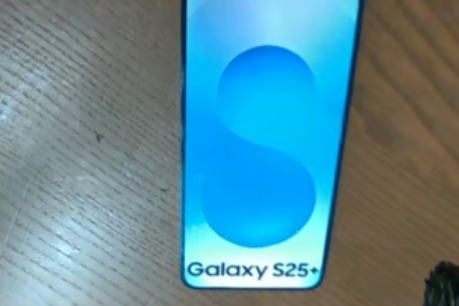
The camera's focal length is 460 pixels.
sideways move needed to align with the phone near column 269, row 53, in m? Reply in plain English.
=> Close to 0.025 meters right.
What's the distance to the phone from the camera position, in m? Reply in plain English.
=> The depth is 0.196 meters.
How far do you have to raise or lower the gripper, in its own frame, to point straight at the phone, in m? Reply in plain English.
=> You need 0.014 meters up.
